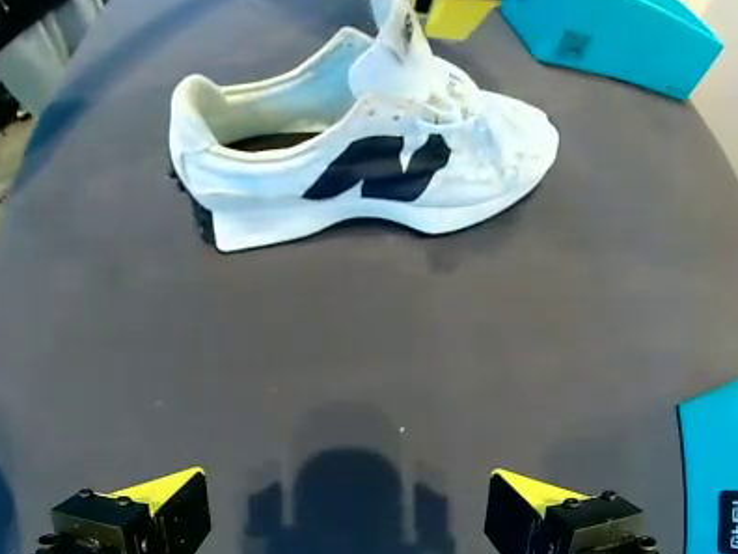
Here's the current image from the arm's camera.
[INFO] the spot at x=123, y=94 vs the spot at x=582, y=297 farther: The spot at x=123, y=94
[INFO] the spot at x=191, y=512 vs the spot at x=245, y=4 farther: The spot at x=245, y=4
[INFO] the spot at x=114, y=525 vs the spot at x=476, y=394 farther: The spot at x=476, y=394
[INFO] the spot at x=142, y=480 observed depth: 0.21 metres
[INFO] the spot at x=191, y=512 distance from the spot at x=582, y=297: 0.30 metres
